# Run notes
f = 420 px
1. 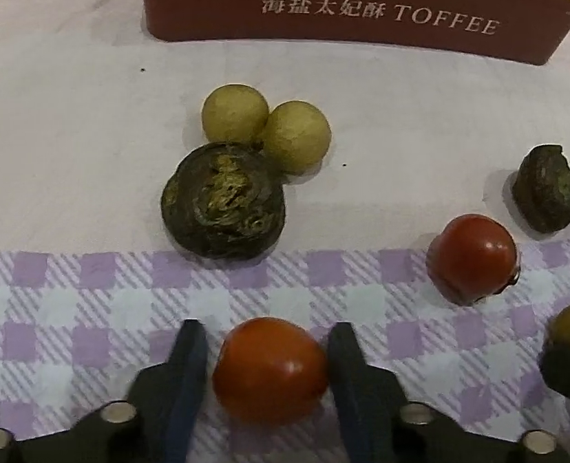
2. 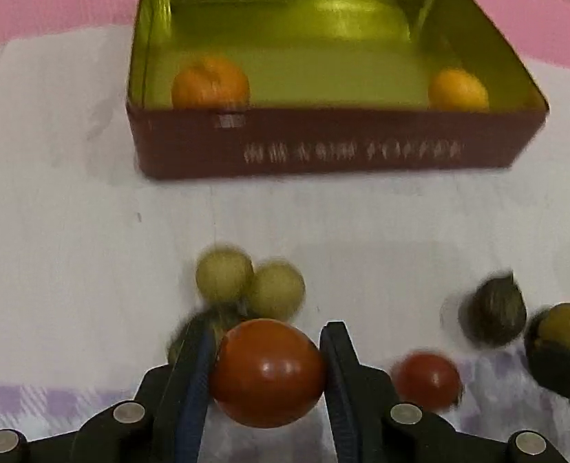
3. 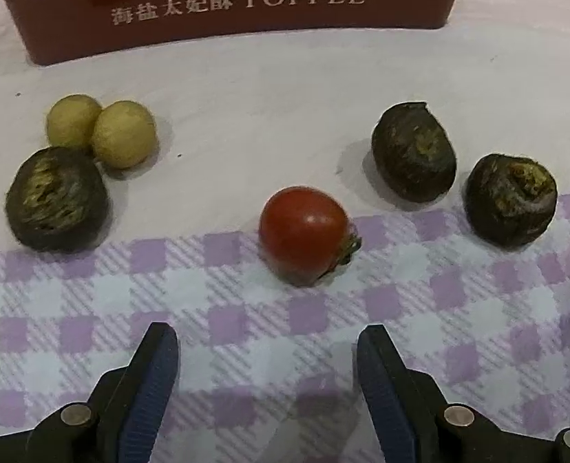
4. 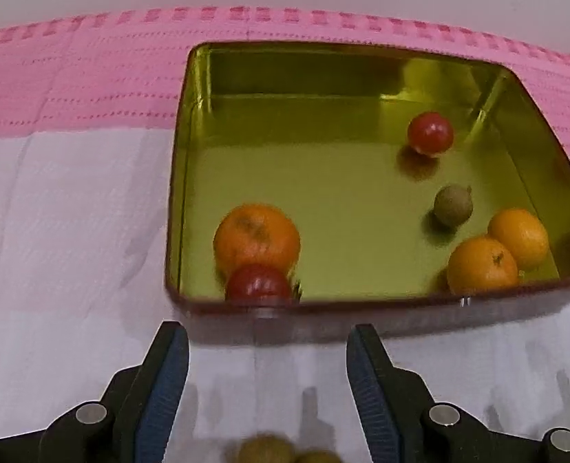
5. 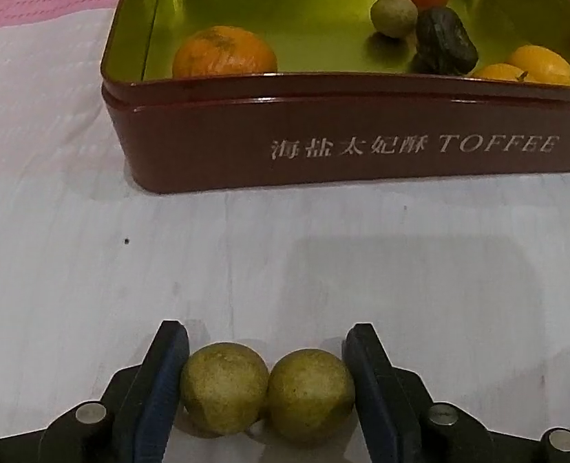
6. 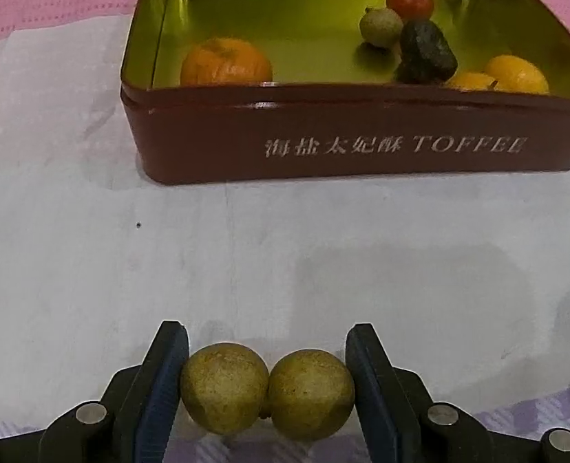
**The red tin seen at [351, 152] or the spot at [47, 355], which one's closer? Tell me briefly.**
The spot at [47, 355] is the nearer one.

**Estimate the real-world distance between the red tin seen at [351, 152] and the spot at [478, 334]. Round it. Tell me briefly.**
Around 9 cm, point to point.

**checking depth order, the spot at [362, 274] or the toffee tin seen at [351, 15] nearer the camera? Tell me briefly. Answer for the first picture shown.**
The spot at [362, 274] sits closer.

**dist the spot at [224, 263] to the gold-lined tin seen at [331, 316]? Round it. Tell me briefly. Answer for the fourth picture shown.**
roughly 6 cm

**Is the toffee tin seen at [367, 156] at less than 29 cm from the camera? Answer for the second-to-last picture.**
Yes

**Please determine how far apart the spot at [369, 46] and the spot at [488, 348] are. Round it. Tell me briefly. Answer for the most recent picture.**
Looks like 18 cm.

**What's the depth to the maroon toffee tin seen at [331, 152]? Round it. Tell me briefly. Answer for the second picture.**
The depth is 21 cm.

